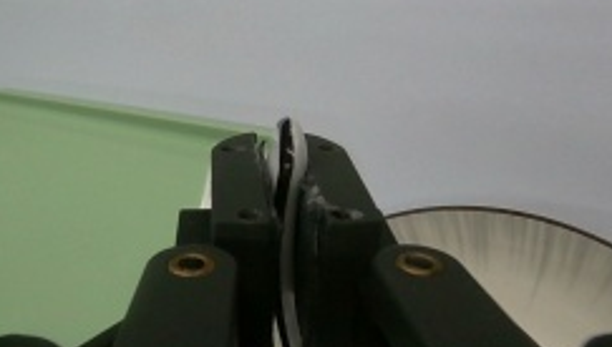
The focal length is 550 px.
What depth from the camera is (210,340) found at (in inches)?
2.34

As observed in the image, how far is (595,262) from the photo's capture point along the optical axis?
0.191 metres

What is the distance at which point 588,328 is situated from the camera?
19.6 centimetres

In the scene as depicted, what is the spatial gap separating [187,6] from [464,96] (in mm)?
218

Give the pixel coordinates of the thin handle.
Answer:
(290, 152)

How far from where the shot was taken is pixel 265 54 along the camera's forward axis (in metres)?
0.337

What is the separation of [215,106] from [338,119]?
0.084 meters

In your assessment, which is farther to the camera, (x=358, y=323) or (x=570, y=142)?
(x=570, y=142)

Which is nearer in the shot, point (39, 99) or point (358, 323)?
point (358, 323)

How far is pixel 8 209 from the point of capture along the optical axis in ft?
1.224

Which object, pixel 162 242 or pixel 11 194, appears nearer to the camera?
pixel 162 242

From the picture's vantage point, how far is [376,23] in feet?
1.021

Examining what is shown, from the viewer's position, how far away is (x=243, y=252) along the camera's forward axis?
82 millimetres

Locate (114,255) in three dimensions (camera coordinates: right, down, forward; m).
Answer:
(-0.112, 0.048, 0.309)

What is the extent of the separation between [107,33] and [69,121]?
8.3cm

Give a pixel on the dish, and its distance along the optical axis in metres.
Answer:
[567,277], 0.200 metres

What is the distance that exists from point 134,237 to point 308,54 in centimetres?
14.7

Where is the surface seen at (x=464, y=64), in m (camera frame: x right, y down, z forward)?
(0.075, -0.052, 0.276)

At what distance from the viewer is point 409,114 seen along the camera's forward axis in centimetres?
27.6
